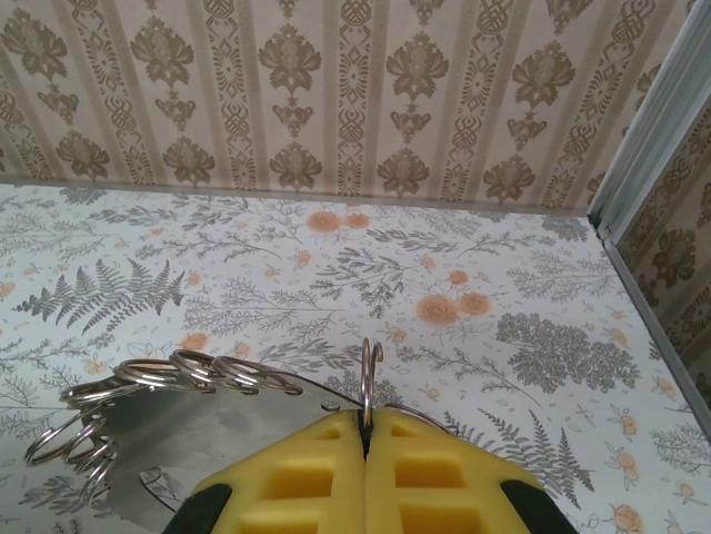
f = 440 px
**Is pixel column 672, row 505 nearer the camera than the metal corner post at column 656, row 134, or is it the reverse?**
Pixel column 672, row 505

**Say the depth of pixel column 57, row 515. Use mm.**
294 mm

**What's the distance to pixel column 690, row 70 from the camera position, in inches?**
17.5 in

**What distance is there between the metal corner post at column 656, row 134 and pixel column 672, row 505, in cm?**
38.7 cm

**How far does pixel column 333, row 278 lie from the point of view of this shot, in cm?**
46.4 cm

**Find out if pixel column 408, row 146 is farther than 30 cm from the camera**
Yes

